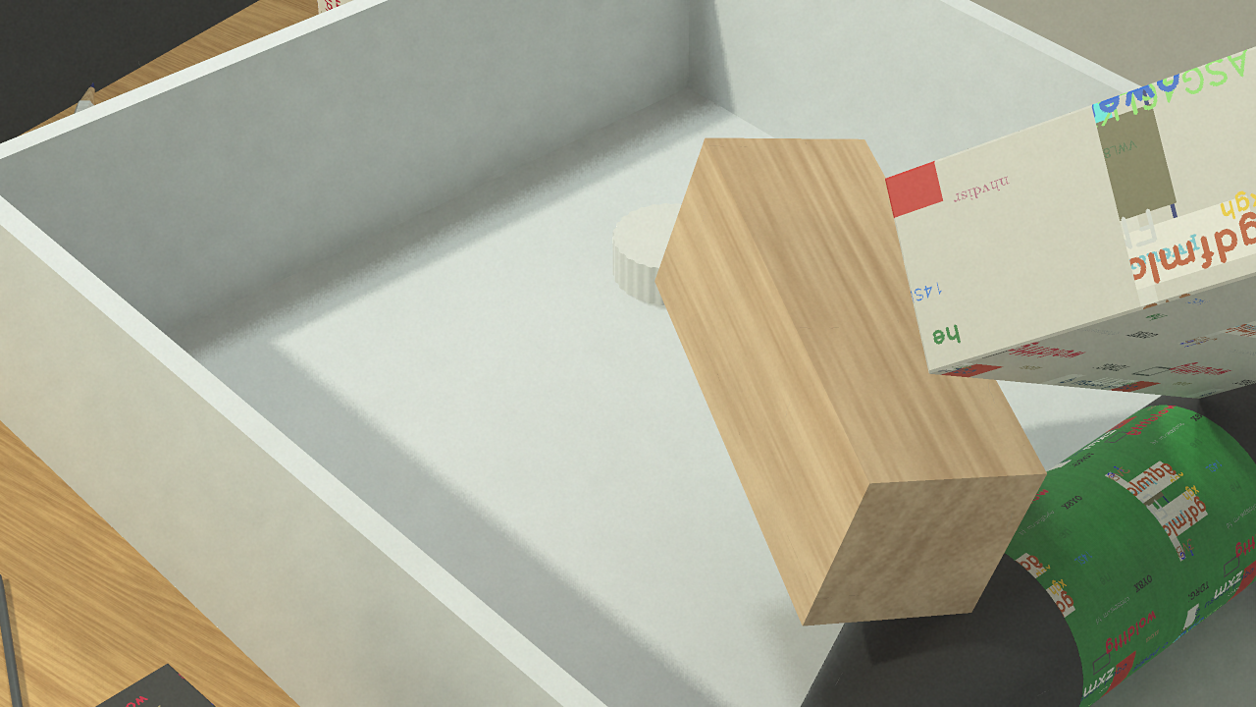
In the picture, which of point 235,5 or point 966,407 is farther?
point 235,5

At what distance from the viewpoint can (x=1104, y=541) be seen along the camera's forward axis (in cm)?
80.1

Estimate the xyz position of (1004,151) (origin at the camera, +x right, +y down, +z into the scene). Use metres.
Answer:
(0.108, -0.058, 0.668)

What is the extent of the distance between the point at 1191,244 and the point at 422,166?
50.3 cm

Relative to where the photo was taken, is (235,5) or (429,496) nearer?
(429,496)

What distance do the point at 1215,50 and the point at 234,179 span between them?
2.264 m

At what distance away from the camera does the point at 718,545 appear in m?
0.906

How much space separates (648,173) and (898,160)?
0.121m

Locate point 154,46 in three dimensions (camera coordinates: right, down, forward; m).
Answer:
(-0.267, -0.173, 1.312)

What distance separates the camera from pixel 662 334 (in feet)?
3.318

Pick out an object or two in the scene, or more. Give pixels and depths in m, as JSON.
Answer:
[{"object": "block", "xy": [838, 386], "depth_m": 0.731}]

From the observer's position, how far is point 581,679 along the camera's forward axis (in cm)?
84.9

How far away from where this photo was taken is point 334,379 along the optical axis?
0.986 m

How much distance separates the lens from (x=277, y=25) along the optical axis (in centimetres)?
122.4

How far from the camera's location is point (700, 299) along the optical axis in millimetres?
815

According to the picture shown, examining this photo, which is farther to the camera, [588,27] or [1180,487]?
[588,27]

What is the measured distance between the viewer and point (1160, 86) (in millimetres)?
642

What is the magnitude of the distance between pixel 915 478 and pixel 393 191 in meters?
0.420
